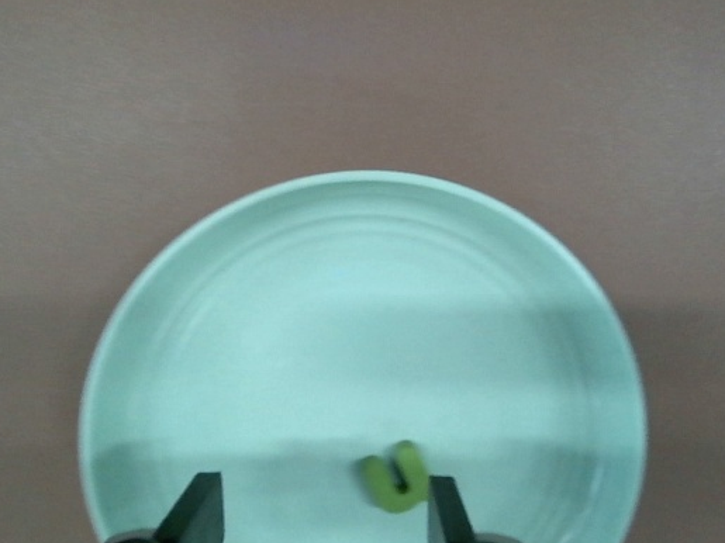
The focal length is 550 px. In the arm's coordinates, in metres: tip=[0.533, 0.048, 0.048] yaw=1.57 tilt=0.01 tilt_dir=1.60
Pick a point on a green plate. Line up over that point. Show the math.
Green plate: pixel (361, 303)
Where the gripper would land: (333, 445)
Error right in the image ≈ 0.012 m
Error up in the image ≈ 0.056 m
Image right, in the arm's axes = (cos(yaw), sin(yaw)) = (cos(1.57), sin(1.57)) = (0.001, 1.000)
Image up, in the arm's axes = (-sin(yaw), cos(yaw)) = (-1.000, 0.001)
Move = error right × image right + error up × image up = 0.012 × (0.001, 1.000) + 0.056 × (-1.000, 0.001) = (-0.056, 0.012) m
Target = tip + move = (0.533, 0.048) + (-0.056, 0.012) = (0.477, 0.060) m
Distance to move = √((-0.056)² + 0.012²) = 0.057 m
Lined up to begin with (within 0.02 m)? 0.057 ≥ 0.02, so no
